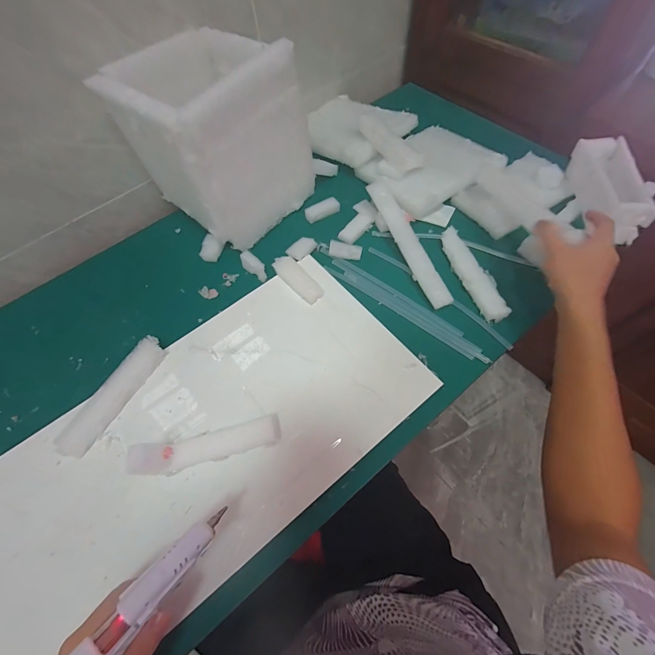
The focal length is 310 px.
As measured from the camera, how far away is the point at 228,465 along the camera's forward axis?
0.386 m

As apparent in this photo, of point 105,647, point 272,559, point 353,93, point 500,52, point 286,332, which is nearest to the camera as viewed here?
point 105,647

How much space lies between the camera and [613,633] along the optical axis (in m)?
0.199

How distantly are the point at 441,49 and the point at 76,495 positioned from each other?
104.2 cm

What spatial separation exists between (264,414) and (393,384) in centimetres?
17.6

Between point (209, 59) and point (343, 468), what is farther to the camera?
point (209, 59)

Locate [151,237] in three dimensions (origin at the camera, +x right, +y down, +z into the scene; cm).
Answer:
(-33.0, -16.8, 58.7)

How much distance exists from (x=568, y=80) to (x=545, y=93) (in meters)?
0.037

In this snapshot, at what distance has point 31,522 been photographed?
37.7 centimetres

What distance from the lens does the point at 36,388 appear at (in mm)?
465

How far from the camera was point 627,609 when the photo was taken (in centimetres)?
21.0

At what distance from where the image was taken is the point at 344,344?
1.494 feet

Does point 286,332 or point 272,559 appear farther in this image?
point 286,332

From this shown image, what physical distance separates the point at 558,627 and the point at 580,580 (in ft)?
0.123

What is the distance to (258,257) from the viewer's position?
53.9cm

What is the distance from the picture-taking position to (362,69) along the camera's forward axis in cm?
74.5

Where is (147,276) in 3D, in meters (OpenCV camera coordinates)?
(-0.317, -0.089, 0.550)

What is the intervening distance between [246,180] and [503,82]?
594 millimetres

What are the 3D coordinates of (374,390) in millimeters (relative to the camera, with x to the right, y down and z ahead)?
(62, 84, 419)

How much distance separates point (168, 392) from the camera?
1.434 feet

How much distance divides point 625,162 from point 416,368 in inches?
18.48

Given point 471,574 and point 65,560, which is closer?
point 65,560

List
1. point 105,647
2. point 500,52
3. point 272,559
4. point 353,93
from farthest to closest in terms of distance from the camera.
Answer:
point 353,93
point 500,52
point 272,559
point 105,647
